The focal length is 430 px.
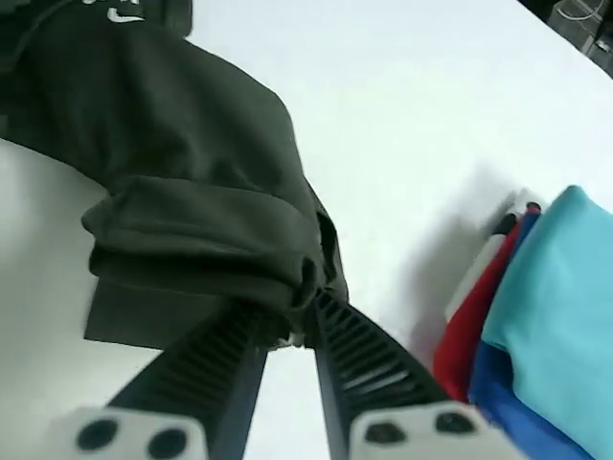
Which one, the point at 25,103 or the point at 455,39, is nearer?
the point at 25,103

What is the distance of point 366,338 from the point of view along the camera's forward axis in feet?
0.350

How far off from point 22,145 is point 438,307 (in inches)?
10.45

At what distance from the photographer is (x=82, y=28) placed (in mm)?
202

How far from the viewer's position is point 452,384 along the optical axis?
23.9 cm

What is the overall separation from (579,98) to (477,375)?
268 mm

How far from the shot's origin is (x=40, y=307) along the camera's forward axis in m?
0.228

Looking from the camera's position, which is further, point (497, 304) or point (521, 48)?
point (521, 48)

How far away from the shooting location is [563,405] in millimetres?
204

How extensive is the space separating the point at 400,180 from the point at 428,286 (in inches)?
2.95

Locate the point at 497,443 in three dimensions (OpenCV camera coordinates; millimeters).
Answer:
(30, 35, 72)

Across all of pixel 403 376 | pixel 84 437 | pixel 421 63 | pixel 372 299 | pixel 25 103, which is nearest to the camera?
pixel 84 437

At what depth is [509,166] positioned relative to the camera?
327mm

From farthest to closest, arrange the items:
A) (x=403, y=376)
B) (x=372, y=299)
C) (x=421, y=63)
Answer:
(x=421, y=63), (x=372, y=299), (x=403, y=376)

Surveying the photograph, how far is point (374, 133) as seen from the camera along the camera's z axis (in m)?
0.307

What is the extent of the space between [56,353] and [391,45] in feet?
0.986

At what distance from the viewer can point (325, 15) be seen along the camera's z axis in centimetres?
32.5

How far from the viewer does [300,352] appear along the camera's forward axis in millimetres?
253

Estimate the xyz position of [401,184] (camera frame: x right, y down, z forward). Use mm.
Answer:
(60, -32, 301)

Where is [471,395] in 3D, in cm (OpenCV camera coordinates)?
(8.1, 8.6, 22.8)

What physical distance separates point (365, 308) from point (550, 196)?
0.174 m

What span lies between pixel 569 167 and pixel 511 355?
0.204 metres
